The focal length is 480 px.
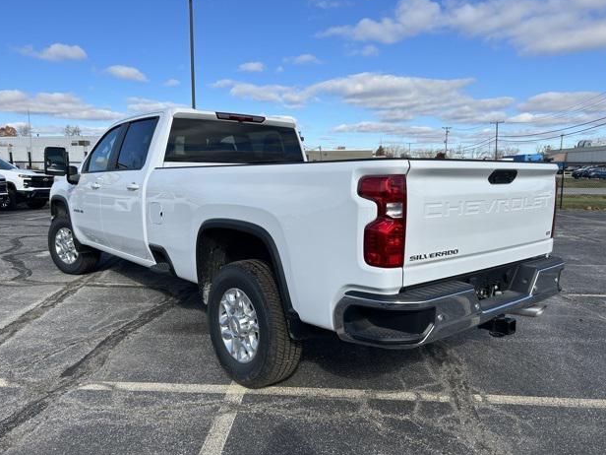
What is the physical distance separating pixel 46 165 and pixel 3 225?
7877 mm

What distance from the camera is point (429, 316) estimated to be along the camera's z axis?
257 centimetres

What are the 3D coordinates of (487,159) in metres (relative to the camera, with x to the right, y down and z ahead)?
(1.27, -0.47, 3.32)

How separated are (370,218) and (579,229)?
469 inches

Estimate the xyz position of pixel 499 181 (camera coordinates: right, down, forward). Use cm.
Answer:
(127, -30, 312)

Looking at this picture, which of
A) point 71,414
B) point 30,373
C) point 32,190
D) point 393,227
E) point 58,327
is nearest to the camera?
point 393,227

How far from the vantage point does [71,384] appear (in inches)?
136

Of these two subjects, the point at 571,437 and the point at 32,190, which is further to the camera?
the point at 32,190

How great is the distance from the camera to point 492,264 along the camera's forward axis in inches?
124

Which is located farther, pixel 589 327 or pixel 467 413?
pixel 589 327

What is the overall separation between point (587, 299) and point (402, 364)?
10.6ft

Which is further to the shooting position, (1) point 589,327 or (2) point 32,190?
(2) point 32,190

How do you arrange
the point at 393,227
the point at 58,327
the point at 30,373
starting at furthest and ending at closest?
1. the point at 58,327
2. the point at 30,373
3. the point at 393,227

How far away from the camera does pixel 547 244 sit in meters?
3.67

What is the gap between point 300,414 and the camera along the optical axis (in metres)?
3.07

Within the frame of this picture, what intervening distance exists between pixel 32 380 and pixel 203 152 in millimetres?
2534

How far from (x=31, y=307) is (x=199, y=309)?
6.00 ft

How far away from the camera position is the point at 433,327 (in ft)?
8.49

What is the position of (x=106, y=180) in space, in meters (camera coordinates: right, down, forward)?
(-2.14, -0.51, 5.23)

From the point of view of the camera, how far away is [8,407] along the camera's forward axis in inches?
123

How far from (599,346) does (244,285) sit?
3244 millimetres

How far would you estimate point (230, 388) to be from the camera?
135 inches

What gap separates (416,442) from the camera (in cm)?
278
